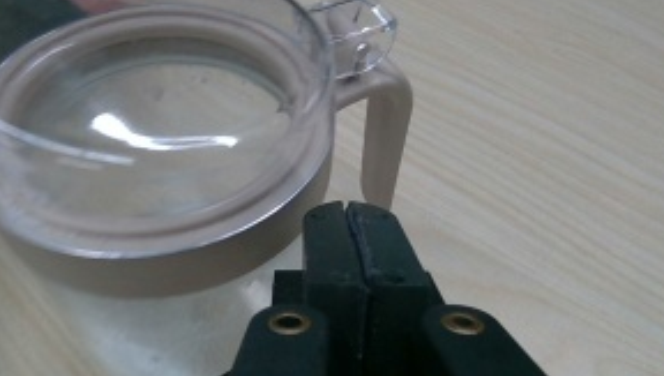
Question: Looking at this photo, would you say the point at 33,61 is nearer to the camera than the point at 644,160?
A: Yes
B: No
Answer: A

Question: Estimate the real-world distance between the point at 33,61 and the point at 261,321.
A: 0.067 m
B: 0.032 m
Answer: A

Question: How far away from the viewer does the point at 261,321 sit?
A: 0.049 m
B: 0.034 m
C: 0.071 m
D: 0.101 m
Answer: C

Question: Is the point at 646,56 at less than 0.6 m from the camera?
A: Yes
B: No
Answer: A

